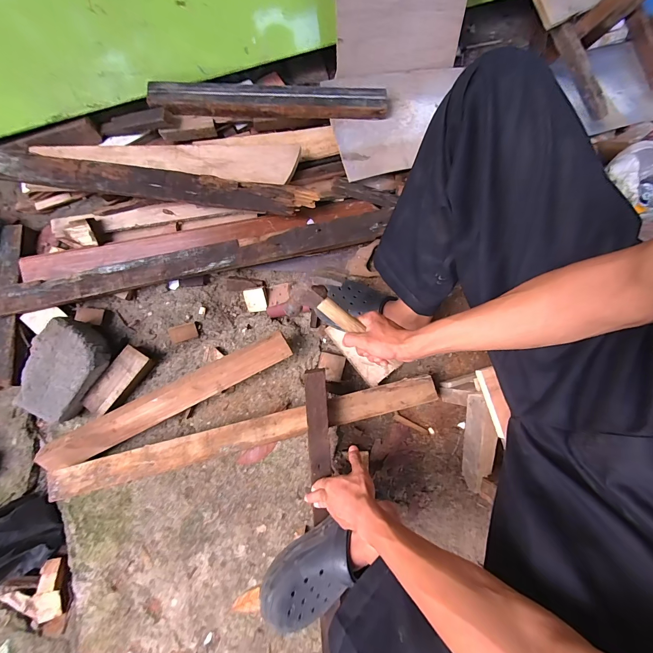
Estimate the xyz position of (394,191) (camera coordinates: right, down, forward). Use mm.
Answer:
(170, -342, 792)

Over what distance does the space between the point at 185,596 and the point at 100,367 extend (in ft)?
1.718

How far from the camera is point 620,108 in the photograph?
89.8 centimetres

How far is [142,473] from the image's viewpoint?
63.5cm

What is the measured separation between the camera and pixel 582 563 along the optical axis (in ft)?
0.992

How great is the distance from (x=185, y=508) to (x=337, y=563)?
1.249ft

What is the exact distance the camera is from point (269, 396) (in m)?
0.740

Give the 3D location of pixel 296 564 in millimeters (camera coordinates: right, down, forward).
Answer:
(-49, 389, 513)

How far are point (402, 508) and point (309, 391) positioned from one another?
374 millimetres

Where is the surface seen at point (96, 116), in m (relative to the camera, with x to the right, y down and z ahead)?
(-0.539, -0.492, 0.735)

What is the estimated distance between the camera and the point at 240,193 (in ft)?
2.209

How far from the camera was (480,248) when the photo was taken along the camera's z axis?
41.9cm

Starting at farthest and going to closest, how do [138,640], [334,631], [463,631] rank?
1. [138,640]
2. [334,631]
3. [463,631]

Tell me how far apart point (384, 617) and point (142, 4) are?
1.141 meters

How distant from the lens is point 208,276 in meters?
0.775

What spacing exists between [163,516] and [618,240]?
0.930 m

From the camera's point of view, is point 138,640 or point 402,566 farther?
point 138,640

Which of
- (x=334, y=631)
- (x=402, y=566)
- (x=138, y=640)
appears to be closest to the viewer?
(x=402, y=566)

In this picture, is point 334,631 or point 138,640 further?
point 138,640

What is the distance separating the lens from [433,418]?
2.496 ft

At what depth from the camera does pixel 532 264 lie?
0.393 metres

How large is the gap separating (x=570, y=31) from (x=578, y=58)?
63mm
